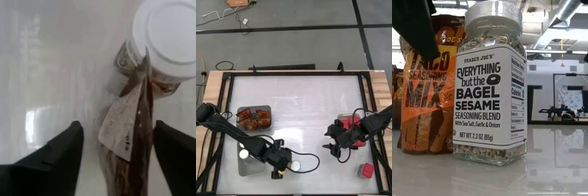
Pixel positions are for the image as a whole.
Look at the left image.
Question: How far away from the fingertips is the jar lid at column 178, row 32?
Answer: 63 mm

